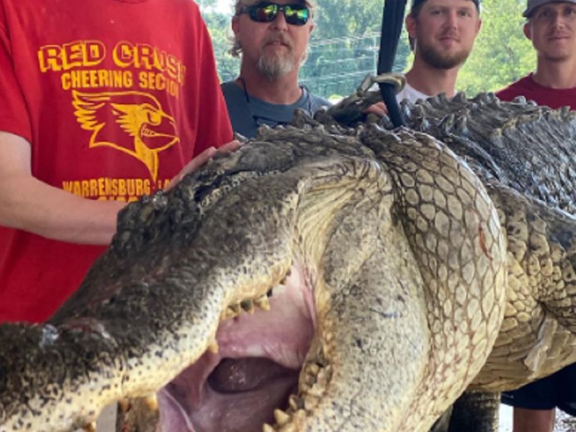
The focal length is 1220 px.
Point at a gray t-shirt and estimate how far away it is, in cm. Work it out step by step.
Location: (262, 109)
Opposite edges: (229, 109), (329, 105)
Size in pixels = √((329 − 229)² + (109 − 105)²) = 100 px
True size ≈ 23.7 cm
Distance = focal length × true size / size in pixels = 1220 × 23.7 / 100 = 289.1 cm
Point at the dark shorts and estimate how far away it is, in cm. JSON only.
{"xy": [569, 391], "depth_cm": 277.9}
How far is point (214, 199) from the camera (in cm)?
168.0
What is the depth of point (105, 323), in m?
1.517
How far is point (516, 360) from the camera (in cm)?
204.4
